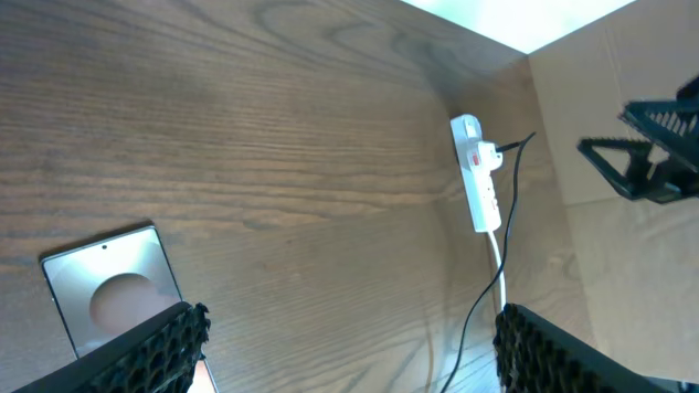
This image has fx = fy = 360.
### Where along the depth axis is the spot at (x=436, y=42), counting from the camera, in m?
0.663 m

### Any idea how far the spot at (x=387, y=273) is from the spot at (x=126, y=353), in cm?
41.7 cm

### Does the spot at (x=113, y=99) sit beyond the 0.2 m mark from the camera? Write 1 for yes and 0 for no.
1

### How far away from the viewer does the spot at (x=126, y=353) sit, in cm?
6.8 cm

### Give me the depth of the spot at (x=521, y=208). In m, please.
0.757 m

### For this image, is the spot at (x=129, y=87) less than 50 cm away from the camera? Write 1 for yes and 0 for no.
1

